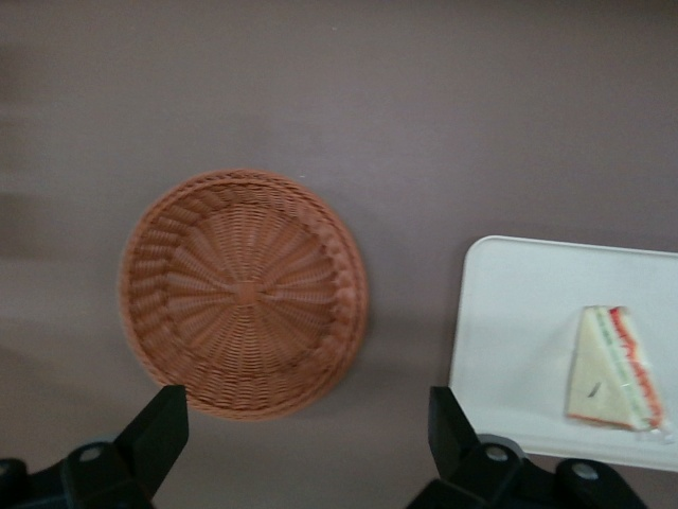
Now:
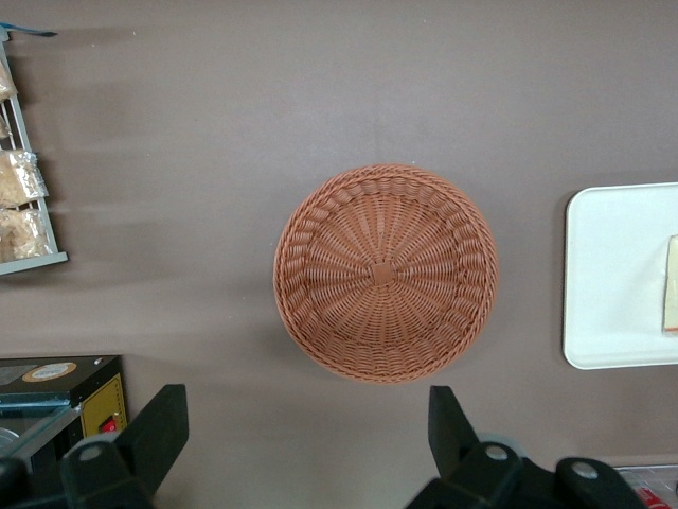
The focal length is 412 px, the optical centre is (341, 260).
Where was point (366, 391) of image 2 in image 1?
[216, 424]
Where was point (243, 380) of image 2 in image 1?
[86, 385]
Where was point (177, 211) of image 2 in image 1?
[47, 189]
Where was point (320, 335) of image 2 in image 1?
[167, 350]
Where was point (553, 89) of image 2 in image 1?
[466, 121]
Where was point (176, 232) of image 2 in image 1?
[42, 211]
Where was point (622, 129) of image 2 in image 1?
[539, 177]
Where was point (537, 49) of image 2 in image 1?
[453, 75]
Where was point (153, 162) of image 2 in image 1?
[30, 133]
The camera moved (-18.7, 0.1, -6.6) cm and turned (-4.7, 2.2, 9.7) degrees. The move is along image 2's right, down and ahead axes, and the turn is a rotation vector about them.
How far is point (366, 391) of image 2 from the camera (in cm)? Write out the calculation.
In image 1: (216, 424)
Lens distortion: small
With the camera's turn undone = (216, 424) rotated by (4.7, -2.2, -9.7) degrees = (229, 407)
Disparity in x = 229 - 366 = -137 px
Pixels from centre = 229 - 341 = -112 px
Depth = (focal length * move right - pixels from centre * move ahead) / disparity = (412 * (-18.7) - (-112) * (-6.6)) / (-137) = (-7704.4 - 739.2) / (-137) = -8443.6 / (-137) = 61.6 cm
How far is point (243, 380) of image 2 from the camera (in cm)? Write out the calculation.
In image 1: (86, 385)
Lens distortion: small
With the camera's turn undone = (86, 385) rotated by (4.7, -2.2, -9.7) degrees = (93, 394)
Disparity in x = 93 - 243 = -150 px
Pixels from centre = 93 - 341 = -248 px
Depth = (focal length * move right - pixels from centre * move ahead) / disparity = (412 * (-18.7) - (-248) * (-6.6)) / (-150) = (-7704.4 - 1636.8) / (-150) = -9341.2 / (-150) = 62.3 cm
